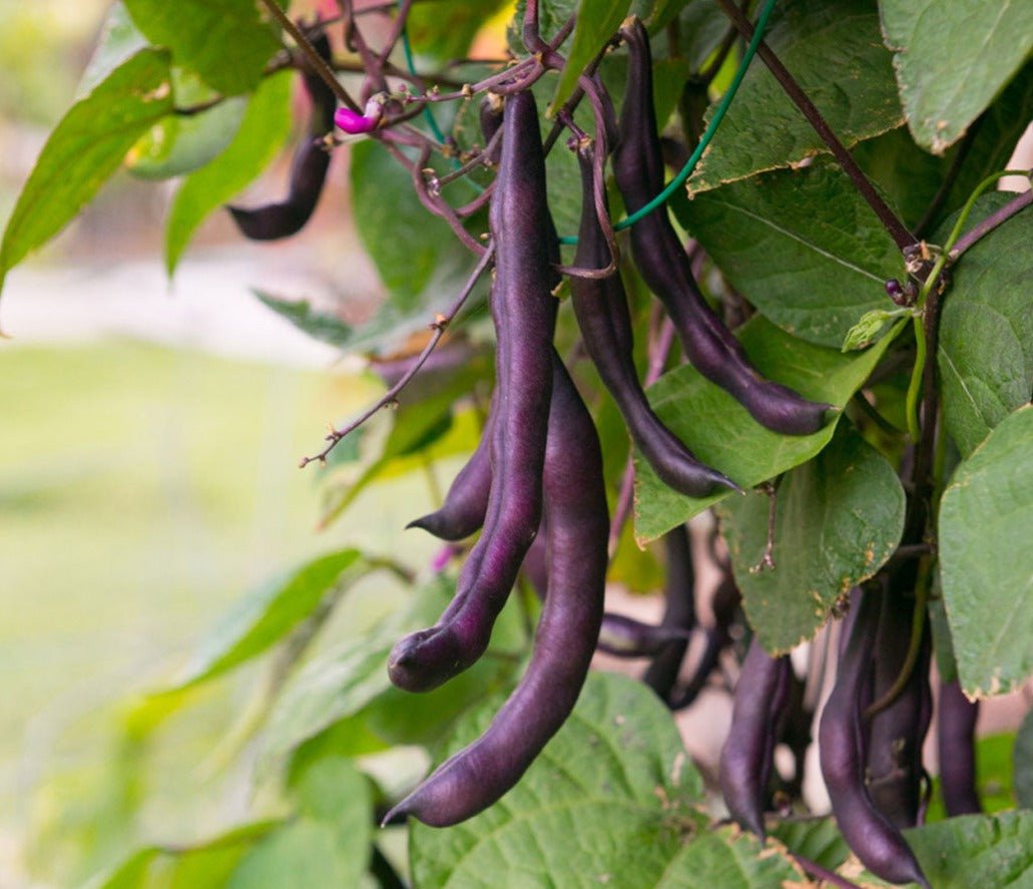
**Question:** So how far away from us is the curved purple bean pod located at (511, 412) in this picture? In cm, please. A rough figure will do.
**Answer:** About 40 cm.

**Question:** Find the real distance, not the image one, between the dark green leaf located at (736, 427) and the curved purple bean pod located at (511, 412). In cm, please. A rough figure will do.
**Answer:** Best guess: 7 cm.

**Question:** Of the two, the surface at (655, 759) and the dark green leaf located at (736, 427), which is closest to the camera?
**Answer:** The dark green leaf located at (736, 427) is closest.

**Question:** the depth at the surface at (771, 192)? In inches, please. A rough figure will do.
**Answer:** It's roughly 18 in from the lens.

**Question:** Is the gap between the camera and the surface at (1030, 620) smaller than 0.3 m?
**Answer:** no

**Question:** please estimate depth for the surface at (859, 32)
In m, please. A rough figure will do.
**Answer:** Maybe 0.46 m.

